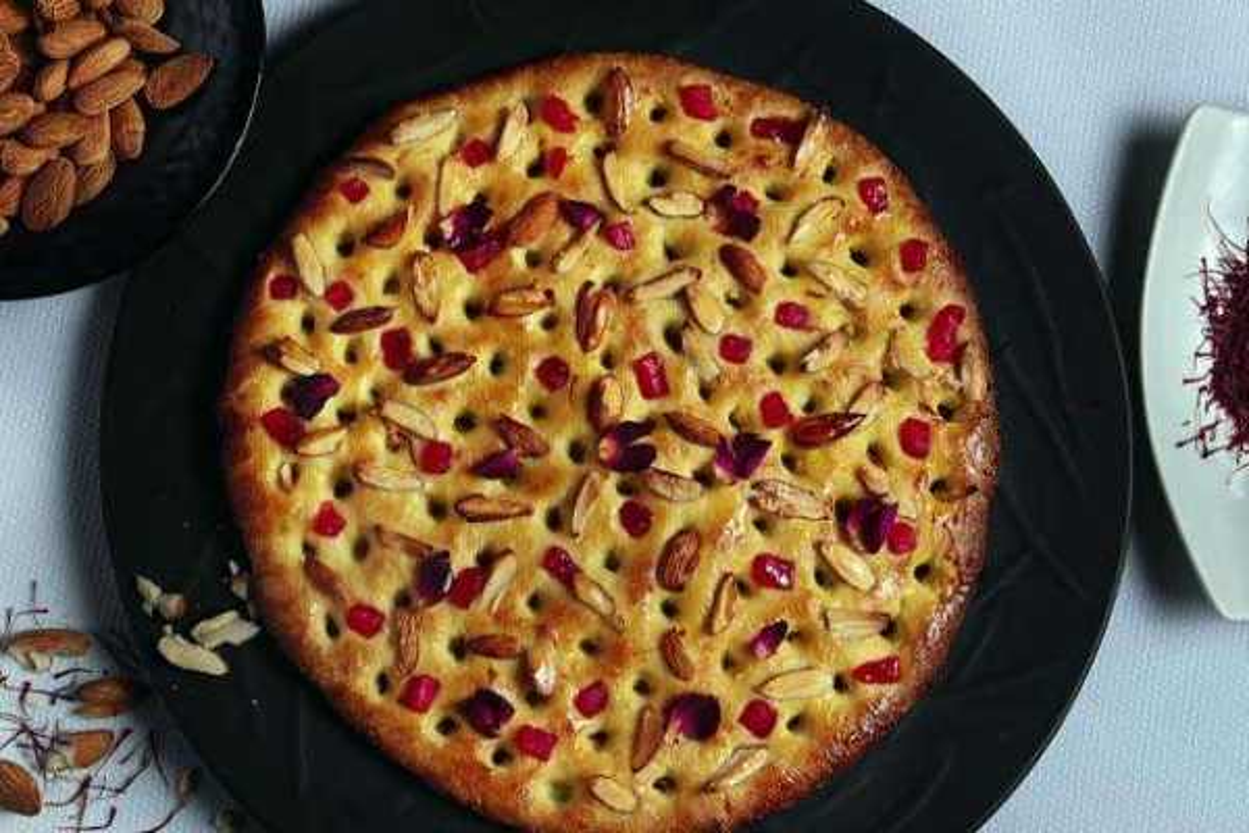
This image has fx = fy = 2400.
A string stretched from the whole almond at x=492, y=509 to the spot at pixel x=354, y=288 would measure 7.8 centimetres.
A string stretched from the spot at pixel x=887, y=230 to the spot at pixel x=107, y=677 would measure 27.3 centimetres.
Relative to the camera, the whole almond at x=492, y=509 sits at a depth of 70.3 centimetres.
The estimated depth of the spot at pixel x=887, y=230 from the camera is 72.3 centimetres.
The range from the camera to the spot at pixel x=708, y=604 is 70.4 centimetres.
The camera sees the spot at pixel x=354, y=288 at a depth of 71.4 centimetres.
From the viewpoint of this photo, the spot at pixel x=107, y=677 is 72.8 centimetres away.
